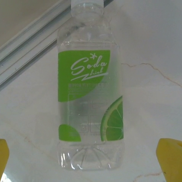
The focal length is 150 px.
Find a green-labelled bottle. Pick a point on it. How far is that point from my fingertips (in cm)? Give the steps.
Where the fingertips would meet: at (82, 146), depth ≈ 9.4 cm
Green-labelled bottle: at (89, 94), depth ≈ 11.3 cm
Forward = object depth − fingertip depth = 11.3 − 9.4 = 1.9 cm
Right of the fingertips ≈ 0.6 cm
Down from the fingertips ≈ -3.2 cm
Distance = √(forward² + right² + down²) = √(1.9² + 0.6² + (-3.2)²) = 3.8 cm
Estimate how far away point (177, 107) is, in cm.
17.4
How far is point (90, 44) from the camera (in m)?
0.117
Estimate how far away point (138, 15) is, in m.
0.178
